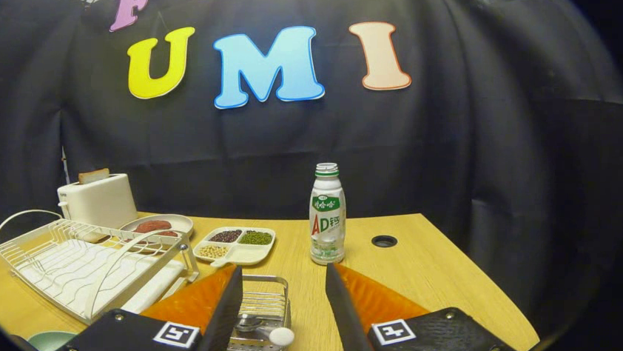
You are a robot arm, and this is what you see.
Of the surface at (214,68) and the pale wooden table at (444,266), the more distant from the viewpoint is the surface at (214,68).
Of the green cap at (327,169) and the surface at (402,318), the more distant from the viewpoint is the green cap at (327,169).
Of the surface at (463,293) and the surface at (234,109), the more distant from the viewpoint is the surface at (234,109).
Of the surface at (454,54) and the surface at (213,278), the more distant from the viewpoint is the surface at (454,54).
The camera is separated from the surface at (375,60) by 671 mm.
